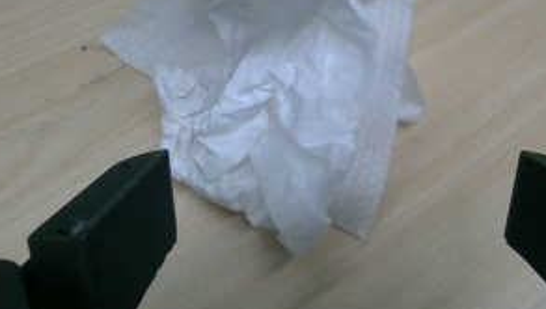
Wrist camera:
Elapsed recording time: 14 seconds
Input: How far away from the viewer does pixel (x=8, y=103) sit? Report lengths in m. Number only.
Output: 0.189
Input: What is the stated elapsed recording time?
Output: The stated elapsed recording time is 14 seconds.
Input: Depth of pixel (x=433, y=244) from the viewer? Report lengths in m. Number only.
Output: 0.136
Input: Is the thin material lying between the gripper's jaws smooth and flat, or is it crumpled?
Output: The material is crumpled.
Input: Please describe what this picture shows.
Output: The picture shows crumpled white tissue-like material resting on a light wood-grain surface, with two dark gripper jaws visible at the left and right edges.
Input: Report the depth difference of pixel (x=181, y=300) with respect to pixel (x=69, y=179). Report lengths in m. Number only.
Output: -0.028
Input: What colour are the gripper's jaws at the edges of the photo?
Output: The gripper's jaws are black.
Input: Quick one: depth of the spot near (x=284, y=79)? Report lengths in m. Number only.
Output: 0.138
